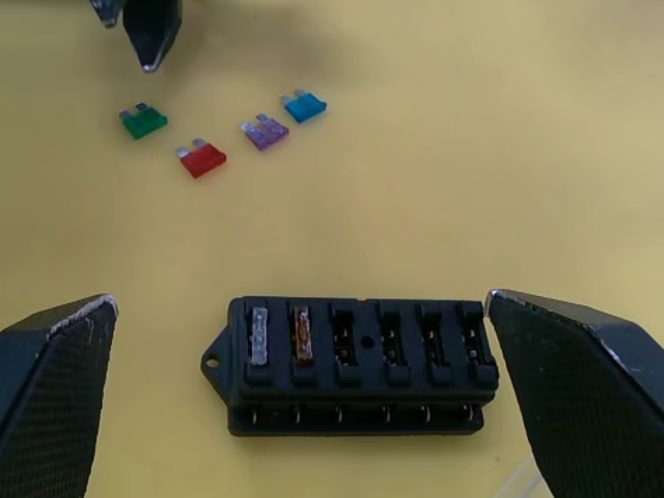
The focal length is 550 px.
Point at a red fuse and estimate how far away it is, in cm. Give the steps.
Position in the image: (205, 156)
Edges: (183, 165), (215, 147)
Size in pixels = √((215 - 183)² + (165 - 147)²) = 37 px
Actual size ≈ 1.7 cm
Depth = focal length × actual size / size in pixels = 550 × 1.7 / 37 = 25.3 cm
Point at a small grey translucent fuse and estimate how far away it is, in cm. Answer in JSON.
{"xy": [261, 314], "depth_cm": 19.2}
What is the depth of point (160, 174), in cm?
24.8
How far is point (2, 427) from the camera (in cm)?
6.1
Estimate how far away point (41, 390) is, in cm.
6.8
